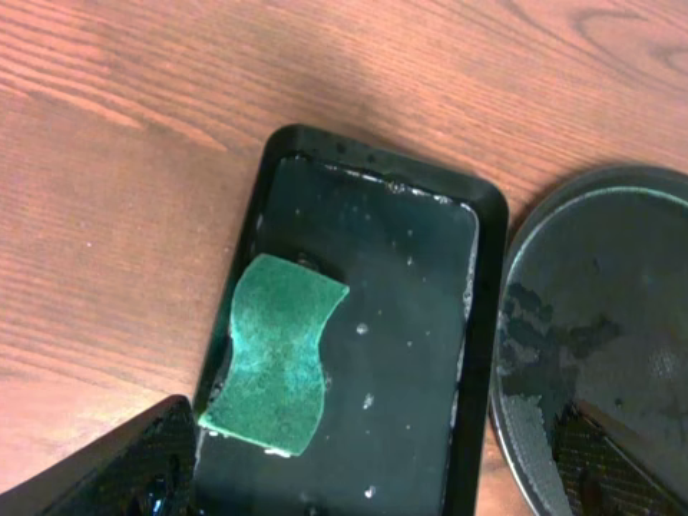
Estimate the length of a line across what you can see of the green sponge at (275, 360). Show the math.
Real size ≈ 11.3 cm
Endpoints: (253, 442), (301, 266)
Size in the image = √((301 − 253)² + (442 − 266)²) = 182 px
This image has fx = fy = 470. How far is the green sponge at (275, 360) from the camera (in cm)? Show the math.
Distance = focal length × real size / size in the image = 470 × 11.3 / 182 = 29.2 cm
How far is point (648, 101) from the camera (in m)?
0.475
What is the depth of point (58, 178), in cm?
31.5
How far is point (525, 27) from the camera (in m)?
0.455
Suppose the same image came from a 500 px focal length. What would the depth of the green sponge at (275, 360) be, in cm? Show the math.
Distance = focal length × real size / size in the image = 500 × 11.3 / 182 = 31.0 cm
